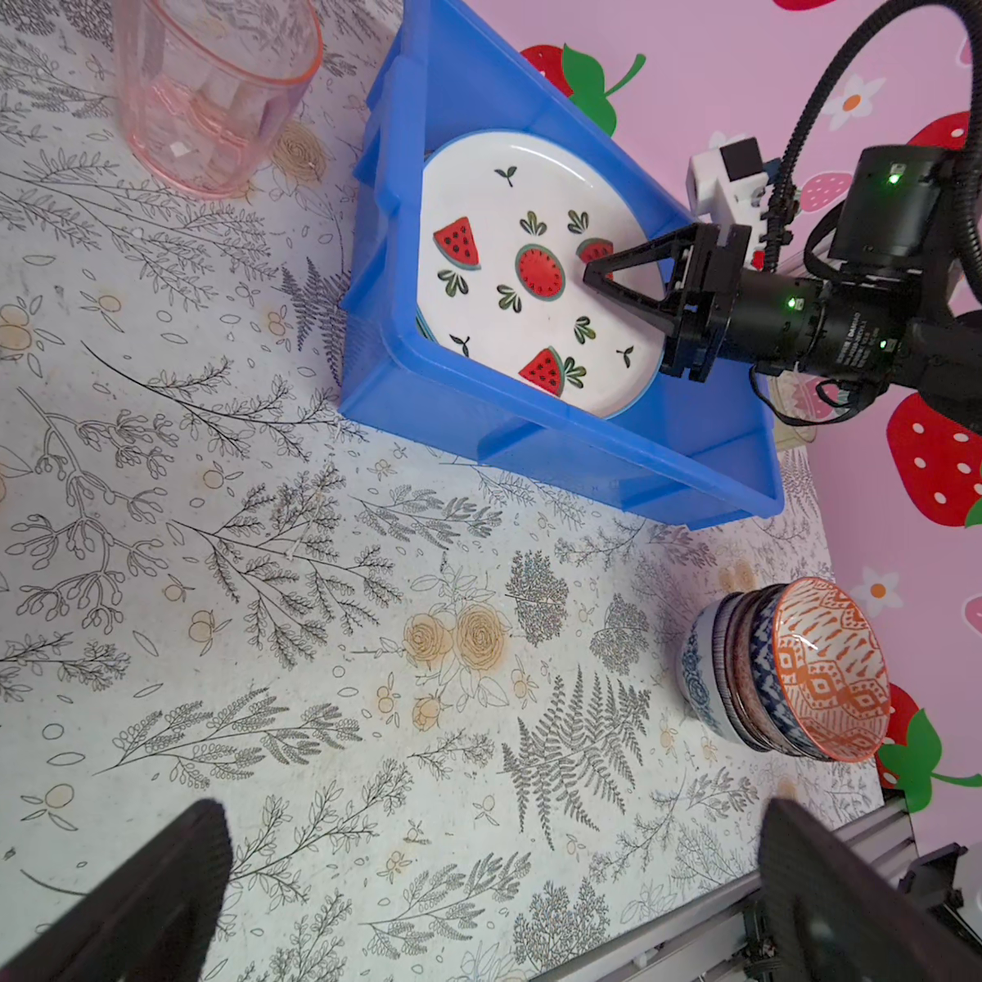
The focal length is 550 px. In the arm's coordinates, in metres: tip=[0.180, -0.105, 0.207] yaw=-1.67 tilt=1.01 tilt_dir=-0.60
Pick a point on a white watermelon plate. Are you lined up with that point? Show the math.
White watermelon plate: pixel (527, 272)
Where the gripper would land if it went straight down: (215, 781)
Error right in the image ≈ 0.144 m
Error up in the image ≈ 0.313 m
Image right, in the arm's axes = (cos(yaw), sin(yaw)) = (cos(-1.67), sin(-1.67)) = (-0.099, -0.995)
Image up, in the arm's axes = (-sin(yaw), cos(yaw)) = (0.995, -0.099)
Move = error right × image right + error up × image up = 0.144 × (-0.099, -0.995) + 0.313 × (0.995, -0.099) = (0.297, -0.174) m
Target = tip + move = (0.180, -0.105) + (0.297, -0.174) = (0.477, -0.279) m
Distance to move = √(0.297² + (-0.174)²) = 0.344 m
Lined up (within 0.02 m)? 0.344 ≥ 0.02, so no
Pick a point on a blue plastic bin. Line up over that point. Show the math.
Blue plastic bin: pixel (551, 435)
Where the gripper would land if it went straight down: (215, 781)
Error right in the image ≈ 0.138 m
Error up in the image ≈ 0.174 m
Image right, in the arm's axes = (cos(yaw), sin(yaw)) = (cos(-1.67), sin(-1.67)) = (-0.099, -0.995)
Image up, in the arm's axes = (-sin(yaw), cos(yaw)) = (0.995, -0.099)
Move = error right × image right + error up × image up = 0.138 × (-0.099, -0.995) + 0.174 × (0.995, -0.099) = (0.159, -0.155) m
Target = tip + move = (0.180, -0.105) + (0.159, -0.155) = (0.339, -0.260) m
Distance to move = √(0.159² + (-0.155)²) = 0.222 m
Lined up before the move (within 0.02 m)? 0.222 ≥ 0.02, so no
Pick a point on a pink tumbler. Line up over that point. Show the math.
Pink tumbler: pixel (216, 92)
Where the gripper would land if it went straight down: (215, 781)
Error right in the image ≈ -0.062 m
Error up in the image ≈ 0.261 m
Image right, in the arm's axes = (cos(yaw), sin(yaw)) = (cos(-1.67), sin(-1.67)) = (-0.099, -0.995)
Image up, in the arm's axes = (-sin(yaw), cos(yaw)) = (0.995, -0.099)
Move = error right × image right + error up × image up = -0.062 × (-0.099, -0.995) + 0.261 × (0.995, -0.099) = (0.266, 0.036) m
Target = tip + move = (0.180, -0.105) + (0.266, 0.036) = (0.446, -0.069) m
Distance to move = √(0.266² + 0.036²) = 0.268 m
Lined up before the move (within 0.02 m)? 0.268 ≥ 0.02, so no
